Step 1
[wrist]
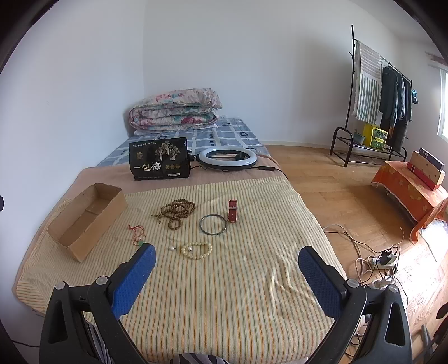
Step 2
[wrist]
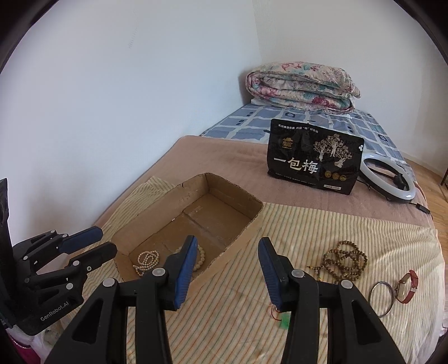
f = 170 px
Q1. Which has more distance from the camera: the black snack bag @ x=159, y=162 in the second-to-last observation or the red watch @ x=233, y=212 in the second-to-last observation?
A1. The black snack bag.

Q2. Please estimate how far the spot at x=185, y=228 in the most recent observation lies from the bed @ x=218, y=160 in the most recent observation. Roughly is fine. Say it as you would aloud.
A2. Twenty-seven centimetres.

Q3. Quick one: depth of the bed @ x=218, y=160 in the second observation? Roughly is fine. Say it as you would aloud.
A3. Fifty-three centimetres.

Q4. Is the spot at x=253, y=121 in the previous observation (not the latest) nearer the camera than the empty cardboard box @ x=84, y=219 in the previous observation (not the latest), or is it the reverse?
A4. The empty cardboard box @ x=84, y=219 in the previous observation (not the latest).

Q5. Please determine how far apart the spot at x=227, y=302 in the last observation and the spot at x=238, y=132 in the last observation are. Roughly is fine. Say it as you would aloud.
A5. Sixty-four centimetres.

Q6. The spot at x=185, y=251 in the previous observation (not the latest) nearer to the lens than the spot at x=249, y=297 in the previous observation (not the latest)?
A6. No.

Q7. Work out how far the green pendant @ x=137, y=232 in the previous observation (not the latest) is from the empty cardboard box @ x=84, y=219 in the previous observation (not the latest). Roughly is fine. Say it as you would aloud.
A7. Twenty-three centimetres.

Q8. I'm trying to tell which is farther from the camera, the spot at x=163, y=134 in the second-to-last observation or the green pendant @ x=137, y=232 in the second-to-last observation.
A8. The spot at x=163, y=134 in the second-to-last observation.

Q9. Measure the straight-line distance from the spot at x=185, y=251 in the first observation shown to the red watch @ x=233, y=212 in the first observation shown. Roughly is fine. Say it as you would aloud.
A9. Fifteen centimetres.

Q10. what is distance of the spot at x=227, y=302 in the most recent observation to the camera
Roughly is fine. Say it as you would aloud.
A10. Twenty-three centimetres.

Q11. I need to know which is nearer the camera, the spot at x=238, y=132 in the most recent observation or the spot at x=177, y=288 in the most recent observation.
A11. The spot at x=177, y=288 in the most recent observation.

